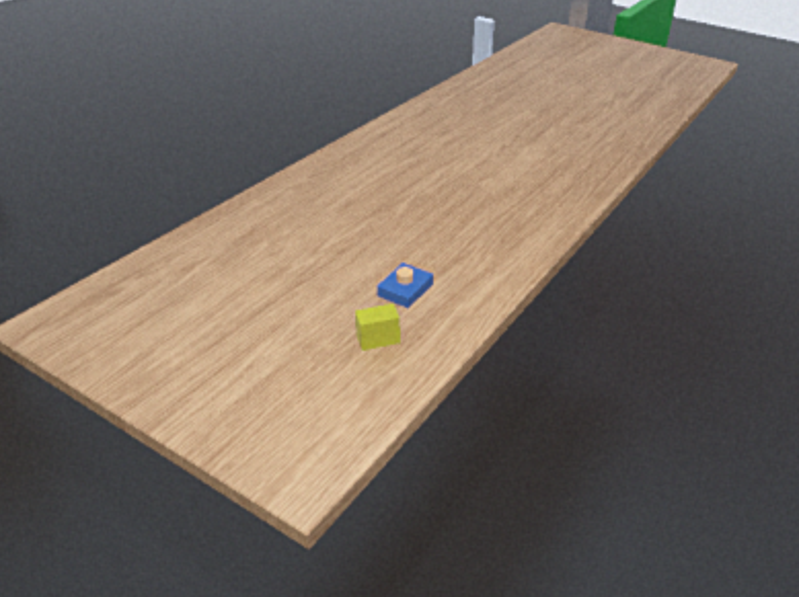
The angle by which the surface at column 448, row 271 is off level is 0 degrees.
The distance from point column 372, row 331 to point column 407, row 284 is 13.3 cm.
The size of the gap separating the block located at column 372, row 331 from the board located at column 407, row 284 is 5.0 cm.
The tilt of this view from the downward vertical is 52 degrees.
